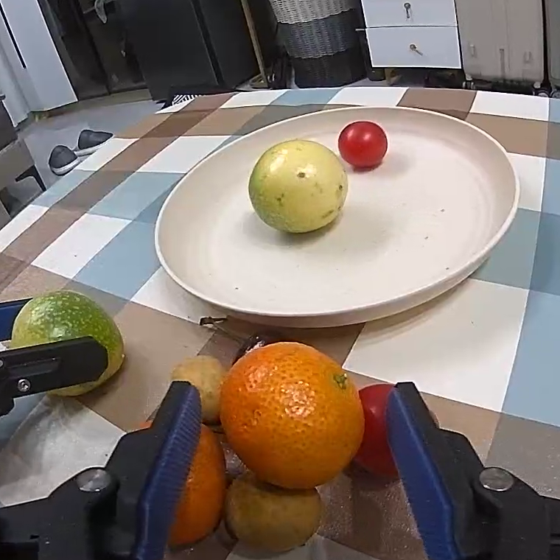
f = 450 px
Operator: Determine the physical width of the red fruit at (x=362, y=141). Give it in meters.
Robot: About 0.036m
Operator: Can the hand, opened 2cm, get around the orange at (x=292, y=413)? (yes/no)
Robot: No
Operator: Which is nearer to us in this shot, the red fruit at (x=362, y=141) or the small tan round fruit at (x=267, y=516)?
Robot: The small tan round fruit
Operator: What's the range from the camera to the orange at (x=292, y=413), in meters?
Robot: About 0.127m
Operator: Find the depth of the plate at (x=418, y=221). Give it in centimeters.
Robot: About 27.4cm
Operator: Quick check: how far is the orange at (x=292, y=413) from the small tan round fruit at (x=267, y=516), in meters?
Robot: About 0.043m
